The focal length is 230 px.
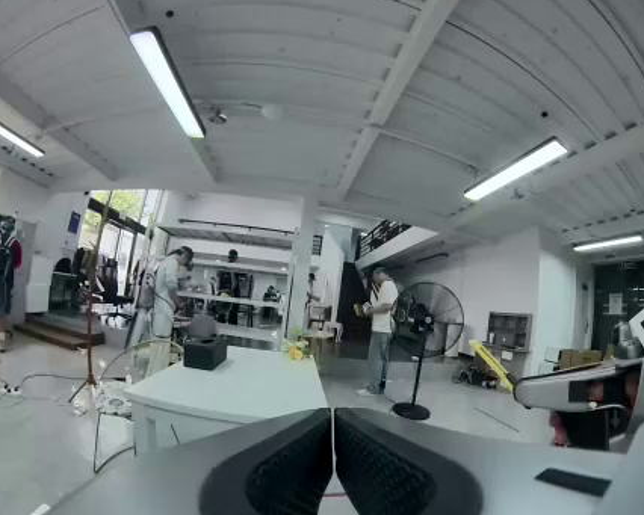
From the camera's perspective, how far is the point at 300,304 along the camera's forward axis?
10.237 feet

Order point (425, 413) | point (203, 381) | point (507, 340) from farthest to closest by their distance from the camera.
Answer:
1. point (507, 340)
2. point (425, 413)
3. point (203, 381)

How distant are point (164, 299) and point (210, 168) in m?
2.011

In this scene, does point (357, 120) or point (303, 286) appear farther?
point (303, 286)

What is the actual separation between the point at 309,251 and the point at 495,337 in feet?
11.995

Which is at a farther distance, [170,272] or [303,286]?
[303,286]

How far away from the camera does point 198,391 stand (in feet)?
1.868

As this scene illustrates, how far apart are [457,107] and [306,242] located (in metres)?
2.405

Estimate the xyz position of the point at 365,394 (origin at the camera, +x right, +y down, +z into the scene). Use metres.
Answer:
(0.543, 1.737, 2.521)

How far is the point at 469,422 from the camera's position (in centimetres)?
175.3

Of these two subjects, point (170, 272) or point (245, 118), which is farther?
point (245, 118)

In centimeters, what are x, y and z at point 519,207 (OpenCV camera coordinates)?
(293.9, -87.9, 281.1)

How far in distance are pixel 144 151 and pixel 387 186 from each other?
3529 mm

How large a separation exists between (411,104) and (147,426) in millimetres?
2620

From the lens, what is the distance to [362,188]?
3.413 m

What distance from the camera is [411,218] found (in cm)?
359.8

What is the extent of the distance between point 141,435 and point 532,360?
4551 mm

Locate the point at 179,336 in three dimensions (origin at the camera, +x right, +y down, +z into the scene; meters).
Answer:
(-1.632, 0.832, 2.257)

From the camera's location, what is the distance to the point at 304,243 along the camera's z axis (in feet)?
10.853

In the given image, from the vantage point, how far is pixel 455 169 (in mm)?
2538

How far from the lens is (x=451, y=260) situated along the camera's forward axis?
16.271 feet

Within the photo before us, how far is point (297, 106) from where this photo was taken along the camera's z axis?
200.0cm

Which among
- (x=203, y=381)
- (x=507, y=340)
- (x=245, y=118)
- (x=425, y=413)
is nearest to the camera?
(x=203, y=381)
